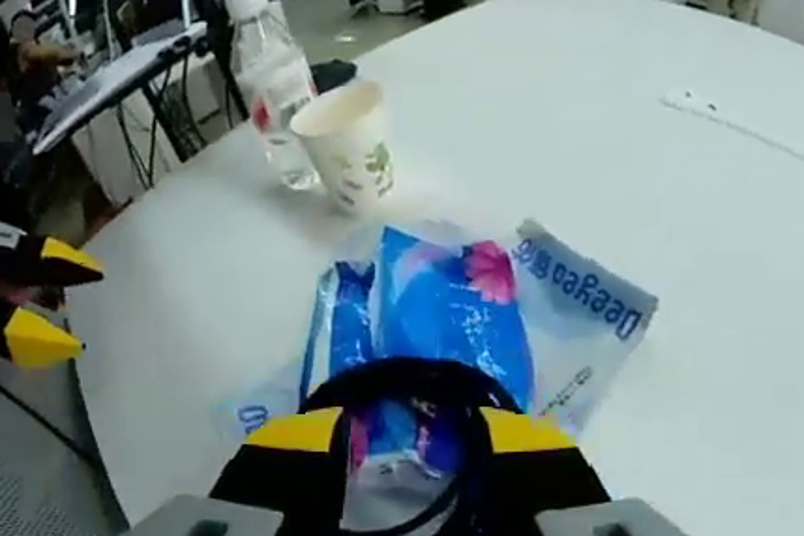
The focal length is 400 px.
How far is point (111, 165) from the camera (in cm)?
137.2
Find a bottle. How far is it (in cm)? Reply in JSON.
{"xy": [270, 64], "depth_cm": 26.6}
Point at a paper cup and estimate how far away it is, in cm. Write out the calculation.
Position in the image: (357, 143)
Opposite edges: (318, 168), (387, 128)
Apparent span = sqrt((387 - 318)**2 + (168 - 128)**2) = 80 px
Actual span ~ 5.5 cm
Distance = focal length * actual span / apparent span = 400 * 5.5 / 80 = 27.5 cm
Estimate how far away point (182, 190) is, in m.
0.404
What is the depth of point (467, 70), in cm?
47.7
